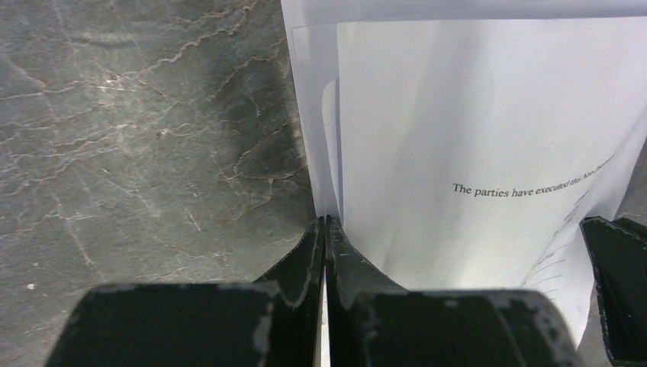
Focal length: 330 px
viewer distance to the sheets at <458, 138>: 14.7cm.
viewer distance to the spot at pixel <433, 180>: 15.4cm.
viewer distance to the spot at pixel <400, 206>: 15.6cm.
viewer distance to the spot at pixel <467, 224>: 17.0cm.
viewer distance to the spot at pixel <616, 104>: 15.9cm.
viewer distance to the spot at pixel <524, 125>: 15.2cm.
